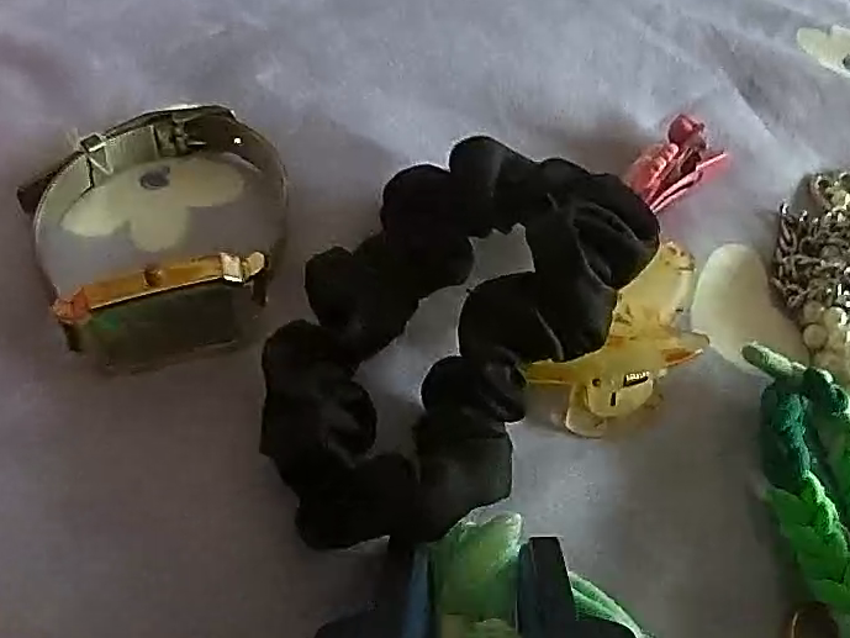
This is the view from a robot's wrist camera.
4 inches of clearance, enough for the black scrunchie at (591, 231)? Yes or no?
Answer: Yes
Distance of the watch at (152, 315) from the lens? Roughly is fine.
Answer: Roughly 0.13 meters from the viewpoint.
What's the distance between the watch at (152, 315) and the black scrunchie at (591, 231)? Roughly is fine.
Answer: Around 0.08 meters.
